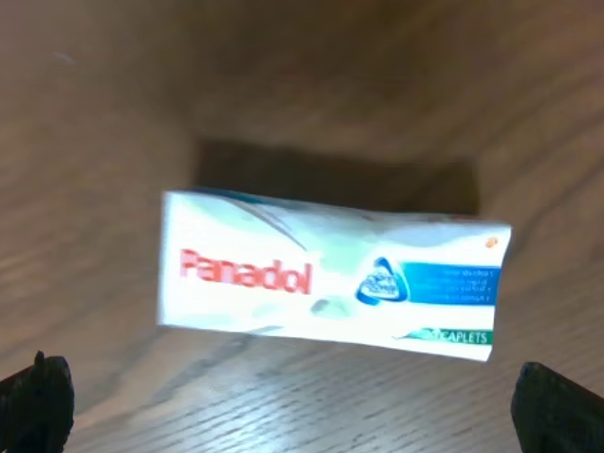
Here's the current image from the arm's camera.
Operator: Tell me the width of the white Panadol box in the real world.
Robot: roughly 0.048 metres
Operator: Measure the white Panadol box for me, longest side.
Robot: around 0.118 metres
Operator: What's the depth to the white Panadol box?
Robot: The camera is 0.154 metres from the white Panadol box.
